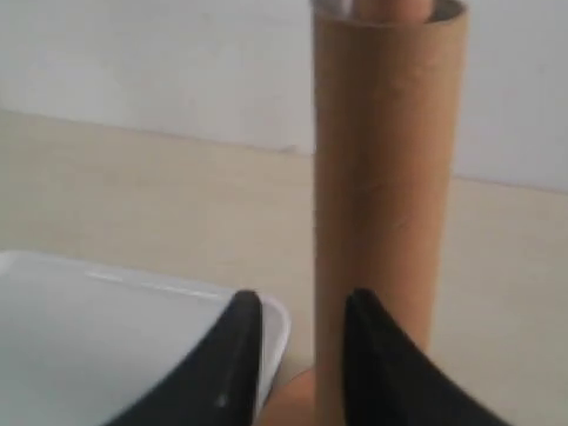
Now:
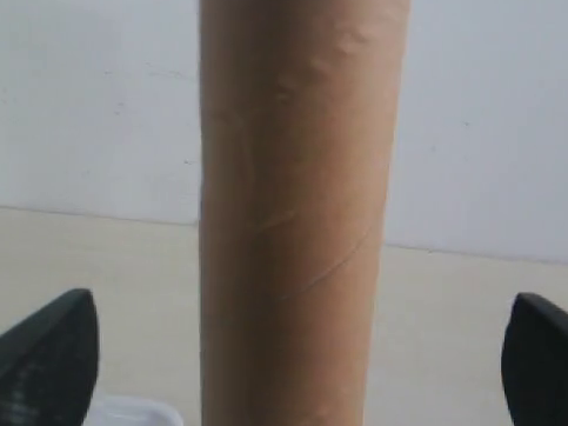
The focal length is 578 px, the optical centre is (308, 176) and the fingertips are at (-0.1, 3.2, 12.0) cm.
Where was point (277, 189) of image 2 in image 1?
[368, 165]
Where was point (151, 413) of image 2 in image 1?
[262, 303]
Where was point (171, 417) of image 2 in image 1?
[278, 308]
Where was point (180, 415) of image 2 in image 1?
[285, 309]
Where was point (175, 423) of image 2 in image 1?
[282, 314]
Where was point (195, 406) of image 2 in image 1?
[308, 300]
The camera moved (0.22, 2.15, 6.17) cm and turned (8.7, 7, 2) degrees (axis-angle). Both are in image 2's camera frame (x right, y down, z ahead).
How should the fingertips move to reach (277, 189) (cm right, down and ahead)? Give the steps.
Match in image 1: (368, 165)
Lens distortion: small
Corrected for the turn = (368, 165) rotated by (-8.7, -7, -2) degrees = (298, 252)
Parallax in y = 252 - 189 = 63 px
Pixels from centre = 252 - 176 = 76 px
Depth = (focal length * move down - pixels from centre * move ahead) / parallax = (578 * 2.15 - 76 * 6.17) / 63 = (1242.7 - 468.92) / 63 = 773.78 / 63 = 12.3 cm
Right of the camera = (x - centre x) * depth / focal length = (277 - 308) * 12.3 / 578 = -0.7 cm
Down from the camera = (y - centre y) * depth / focal length = (189 - 176) * 12.3 / 578 = 0.3 cm
Offset = (right, down, depth) - fingertips = (-0.7, 0.3, 12.3) - (-0.1, 3.2, 12.0) = (-0.6, -2.9, 0.3) cm
If I closed now, would that point be between the fingertips? no
